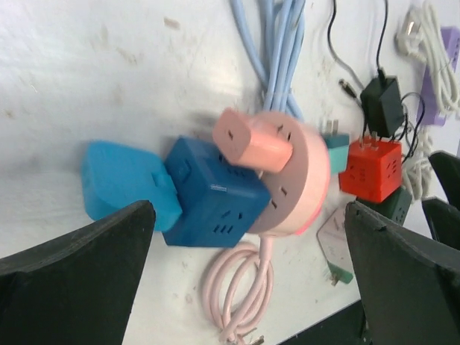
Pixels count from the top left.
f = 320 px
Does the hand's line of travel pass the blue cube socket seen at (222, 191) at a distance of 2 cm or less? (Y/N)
N

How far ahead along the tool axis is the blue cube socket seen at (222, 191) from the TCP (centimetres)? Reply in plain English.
Around 3.9 cm forward.

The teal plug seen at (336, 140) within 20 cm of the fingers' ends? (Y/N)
N

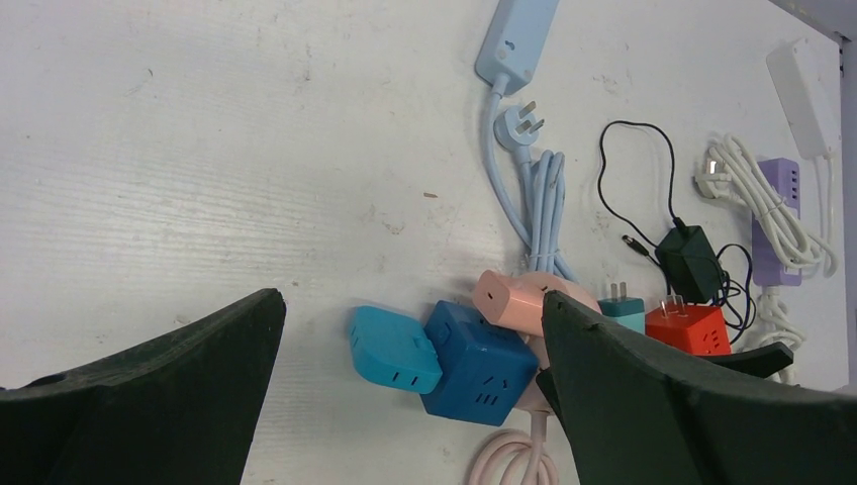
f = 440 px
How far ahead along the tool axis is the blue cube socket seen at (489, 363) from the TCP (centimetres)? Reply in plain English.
Around 3.8 cm forward.

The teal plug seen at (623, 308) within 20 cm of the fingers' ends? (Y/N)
N

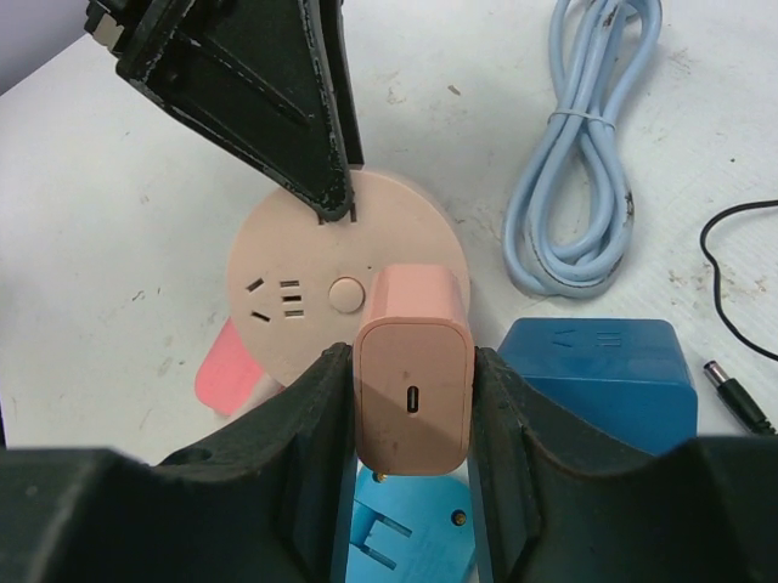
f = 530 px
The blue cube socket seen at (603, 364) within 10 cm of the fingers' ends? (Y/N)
Y

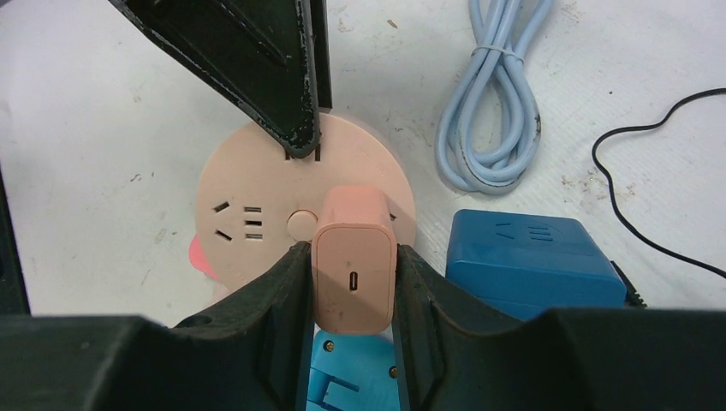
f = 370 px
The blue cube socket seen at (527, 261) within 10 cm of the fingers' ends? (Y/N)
Y

